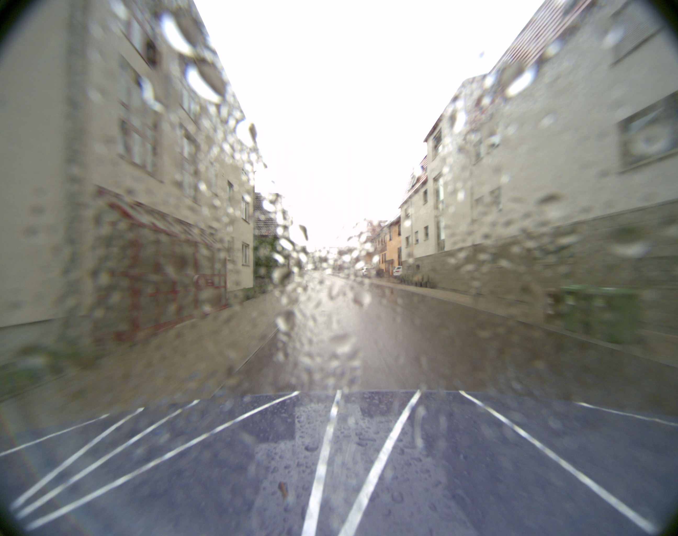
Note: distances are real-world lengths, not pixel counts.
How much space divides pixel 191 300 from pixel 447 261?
45.9 ft

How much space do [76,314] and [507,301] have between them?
42.5ft

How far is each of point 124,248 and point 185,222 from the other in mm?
3434

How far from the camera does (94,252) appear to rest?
14.4ft

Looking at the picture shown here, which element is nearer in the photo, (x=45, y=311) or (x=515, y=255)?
(x=45, y=311)

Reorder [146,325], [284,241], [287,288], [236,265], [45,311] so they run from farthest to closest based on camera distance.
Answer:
[284,241], [287,288], [236,265], [146,325], [45,311]

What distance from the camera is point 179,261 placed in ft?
19.6

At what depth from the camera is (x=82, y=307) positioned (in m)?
4.19

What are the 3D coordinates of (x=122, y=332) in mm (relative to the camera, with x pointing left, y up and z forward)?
(3949, -1120, 4310)

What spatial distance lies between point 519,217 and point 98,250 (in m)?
12.5

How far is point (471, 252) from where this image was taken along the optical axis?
12.6 meters

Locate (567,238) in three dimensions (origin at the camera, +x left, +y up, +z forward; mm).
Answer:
(-7038, 1012, 7377)

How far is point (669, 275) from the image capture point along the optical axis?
5.20 metres

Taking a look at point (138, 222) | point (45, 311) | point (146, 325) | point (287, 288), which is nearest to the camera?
point (45, 311)

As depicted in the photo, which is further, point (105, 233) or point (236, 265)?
point (236, 265)

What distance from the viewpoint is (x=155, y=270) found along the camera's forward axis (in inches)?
198

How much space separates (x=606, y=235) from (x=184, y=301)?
1120cm

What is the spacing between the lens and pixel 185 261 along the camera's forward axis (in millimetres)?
6165

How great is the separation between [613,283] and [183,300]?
36.4ft

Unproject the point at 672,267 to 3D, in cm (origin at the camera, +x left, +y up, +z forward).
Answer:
(-716, 7, 513)

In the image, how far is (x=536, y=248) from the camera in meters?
8.50

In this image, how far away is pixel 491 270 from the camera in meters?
10.8
